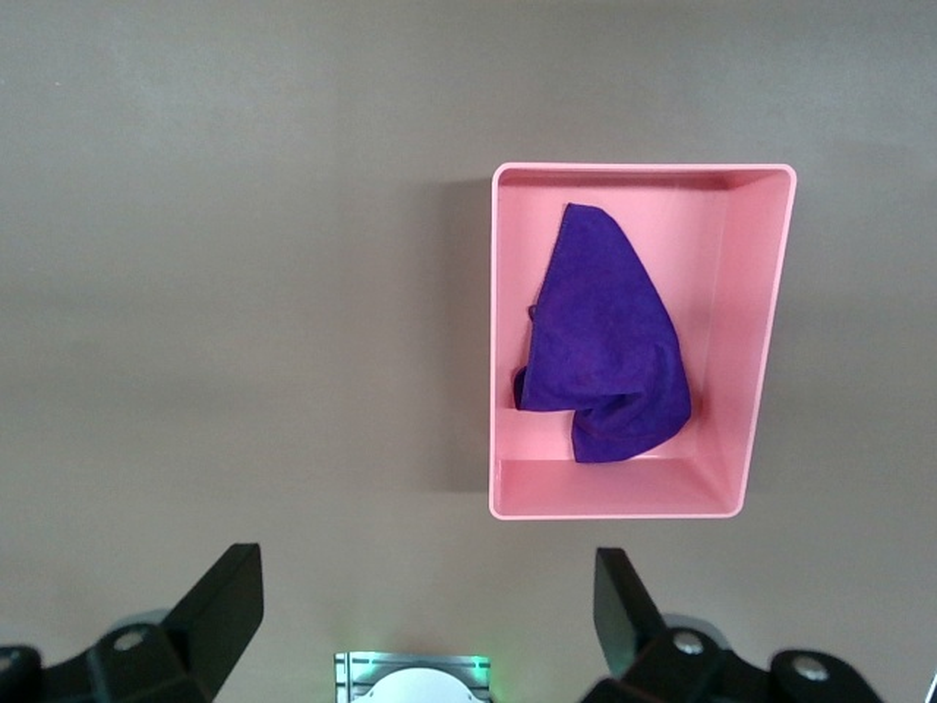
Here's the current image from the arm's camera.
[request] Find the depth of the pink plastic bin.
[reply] 553 mm
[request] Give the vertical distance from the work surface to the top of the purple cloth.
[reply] 55 mm
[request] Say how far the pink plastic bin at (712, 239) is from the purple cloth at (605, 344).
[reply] 150 mm
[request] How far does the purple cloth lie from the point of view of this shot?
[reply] 543 mm
